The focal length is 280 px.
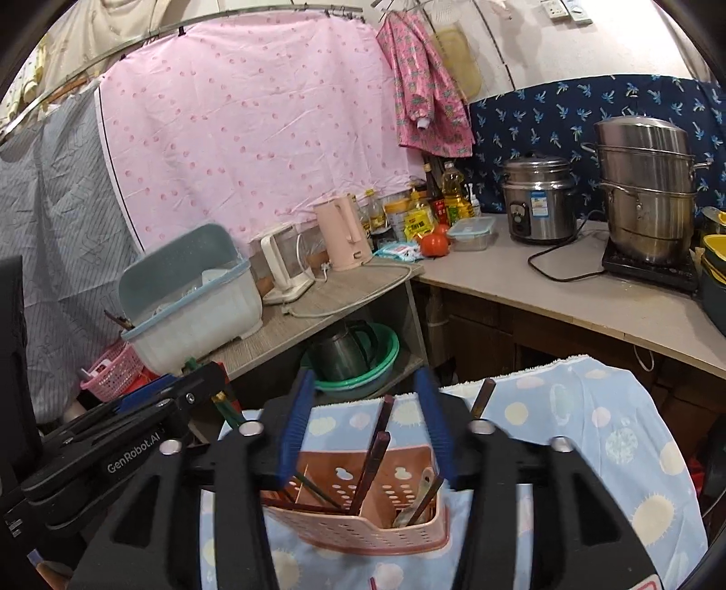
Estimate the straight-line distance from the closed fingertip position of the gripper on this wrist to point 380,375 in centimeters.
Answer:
70.4

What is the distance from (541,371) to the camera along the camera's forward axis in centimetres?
39.1

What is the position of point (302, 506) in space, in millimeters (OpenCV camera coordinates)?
(-52, 168, 188)

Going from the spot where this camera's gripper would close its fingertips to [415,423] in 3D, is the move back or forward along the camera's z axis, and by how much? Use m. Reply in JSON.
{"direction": "forward", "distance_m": 0.256}

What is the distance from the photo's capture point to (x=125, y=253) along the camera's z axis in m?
0.649

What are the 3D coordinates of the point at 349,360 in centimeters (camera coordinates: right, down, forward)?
(-5.1, 17.5, 88.4)

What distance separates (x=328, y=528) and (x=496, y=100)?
50.14 inches

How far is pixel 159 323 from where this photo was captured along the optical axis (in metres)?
0.544

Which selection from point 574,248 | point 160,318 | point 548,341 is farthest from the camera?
point 574,248

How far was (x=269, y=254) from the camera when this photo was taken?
772 mm

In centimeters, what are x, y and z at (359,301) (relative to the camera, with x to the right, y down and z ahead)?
(-1.4, -0.9, 70.4)

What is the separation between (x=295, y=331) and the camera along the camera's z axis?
662 mm

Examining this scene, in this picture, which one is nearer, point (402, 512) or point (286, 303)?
point (402, 512)

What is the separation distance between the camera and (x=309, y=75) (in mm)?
810

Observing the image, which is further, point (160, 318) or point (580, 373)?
point (160, 318)

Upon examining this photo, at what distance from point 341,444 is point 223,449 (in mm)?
367

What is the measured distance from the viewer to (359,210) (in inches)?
42.60

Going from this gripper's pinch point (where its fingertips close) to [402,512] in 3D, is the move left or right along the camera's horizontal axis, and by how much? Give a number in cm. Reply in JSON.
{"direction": "right", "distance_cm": 3.9}

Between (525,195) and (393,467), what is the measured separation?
0.780 meters

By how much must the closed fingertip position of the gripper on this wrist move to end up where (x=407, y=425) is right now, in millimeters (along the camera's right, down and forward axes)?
(62, 141, 257)

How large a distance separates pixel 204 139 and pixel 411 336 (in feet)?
3.179

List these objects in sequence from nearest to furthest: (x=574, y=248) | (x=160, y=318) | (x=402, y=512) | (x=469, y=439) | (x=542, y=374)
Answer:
(x=469, y=439) → (x=402, y=512) → (x=542, y=374) → (x=160, y=318) → (x=574, y=248)

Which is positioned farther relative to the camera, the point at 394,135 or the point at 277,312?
the point at 394,135

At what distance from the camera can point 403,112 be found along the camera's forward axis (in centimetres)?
92.3

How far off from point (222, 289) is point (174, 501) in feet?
2.149

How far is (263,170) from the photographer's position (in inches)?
32.83

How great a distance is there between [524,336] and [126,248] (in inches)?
48.19
